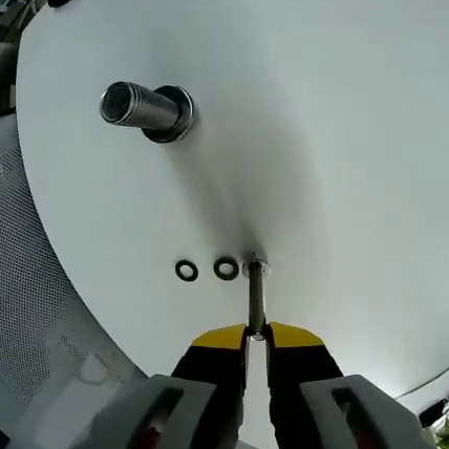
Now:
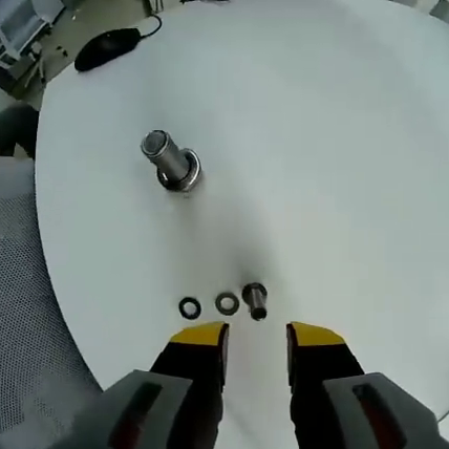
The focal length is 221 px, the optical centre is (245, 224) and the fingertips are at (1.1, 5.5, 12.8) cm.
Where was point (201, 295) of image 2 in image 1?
[198, 259]
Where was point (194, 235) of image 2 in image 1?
[188, 193]
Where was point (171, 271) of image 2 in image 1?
[163, 233]
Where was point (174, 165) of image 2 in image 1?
[158, 112]
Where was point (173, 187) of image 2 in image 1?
[162, 137]
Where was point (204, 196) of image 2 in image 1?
[200, 145]
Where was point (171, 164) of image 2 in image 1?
[152, 114]
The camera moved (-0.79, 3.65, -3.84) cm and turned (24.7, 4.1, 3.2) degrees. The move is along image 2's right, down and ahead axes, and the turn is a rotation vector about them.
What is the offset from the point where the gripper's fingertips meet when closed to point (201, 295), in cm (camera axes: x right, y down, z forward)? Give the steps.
In image 1: (198, 259)
Lens distortion: small
Corrected for the turn = (198, 259) rotated by (-24.7, -4.1, -3.2) degrees = (176, 377)
Parallax in y = 377 - 295 = 82 px
Pixels from centre = 377 - 224 = 153 px
Depth = (focal length * move down - pixels from centre * move ahead) / parallax = (221 * 3.65 - 153 * (-3.84)) / 82 = (806.65 - (-587.52)) / 82 = 1394.17 / 82 = 17.0 cm
Right of the camera: about -3.6 cm
Down from the camera: about 5.9 cm
From the fingertips = (right, down, depth) - fingertips = (-3.6, 5.9, 17.0) - (1.1, 5.5, 12.8) = (-4.7, 0.4, 4.2) cm
Would the fingertips close on that exact spot? no
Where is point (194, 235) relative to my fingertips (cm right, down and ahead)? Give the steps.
In image 1: (188, 193)
Lens distortion: small
Corrected for the turn = (188, 193) rotated by (-24.7, -4.1, -3.2) degrees = (169, 295)
Parallax in y = 295 - 235 = 60 px
Pixels from centre = 295 - 224 = 71 px
Depth = (focal length * move down - pixels from centre * move ahead) / parallax = (221 * 3.65 - 71 * (-3.84)) / 60 = (806.65 - (-272.64)) / 60 = 1079.29 / 60 = 18.0 cm
Right of the camera = (x - centre x) * depth / focal length = (194 - 245) * 18.0 / 221 = -4.2 cm
Down from the camera = (y - centre y) * depth / focal length = (235 - 224) * 18.0 / 221 = 0.9 cm
From the fingertips = (right, down, depth) - fingertips = (-4.2, 0.9, 18.0) - (1.1, 5.5, 12.8) = (-5.3, -4.6, 5.2) cm
Would the fingertips close on that exact spot? no
